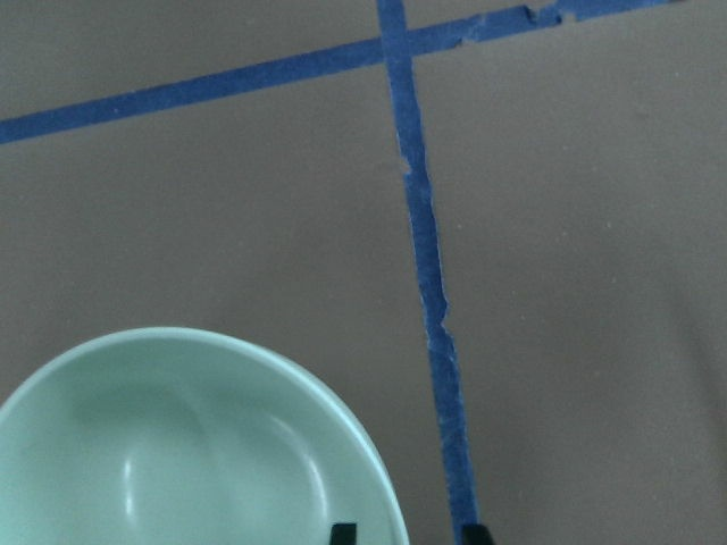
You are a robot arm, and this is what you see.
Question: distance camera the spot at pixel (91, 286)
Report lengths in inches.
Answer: 8.3 in

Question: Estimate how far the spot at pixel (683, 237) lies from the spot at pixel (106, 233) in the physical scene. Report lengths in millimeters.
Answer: 214 mm

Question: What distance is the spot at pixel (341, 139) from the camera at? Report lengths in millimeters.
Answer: 197 mm

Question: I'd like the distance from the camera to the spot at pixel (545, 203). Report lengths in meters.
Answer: 0.185 m

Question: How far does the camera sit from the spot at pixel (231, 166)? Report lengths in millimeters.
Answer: 203 mm

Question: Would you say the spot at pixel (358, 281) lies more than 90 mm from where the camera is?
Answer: Yes

